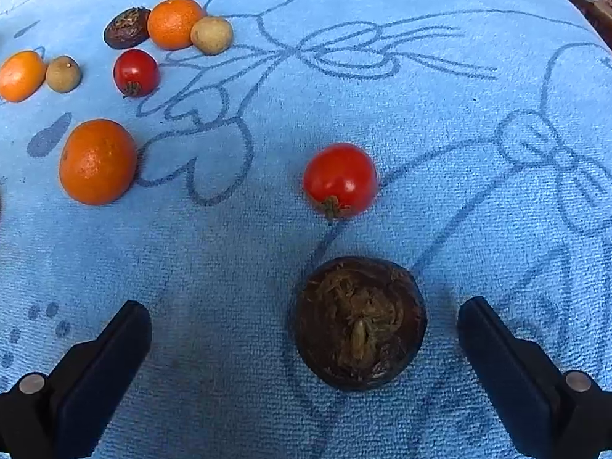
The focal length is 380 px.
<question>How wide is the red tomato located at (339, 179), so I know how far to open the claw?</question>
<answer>2.7 cm</answer>
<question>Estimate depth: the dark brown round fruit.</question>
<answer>9.4 cm</answer>
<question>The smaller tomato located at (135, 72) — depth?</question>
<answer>19.2 cm</answer>
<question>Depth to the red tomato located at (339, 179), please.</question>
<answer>13.0 cm</answer>
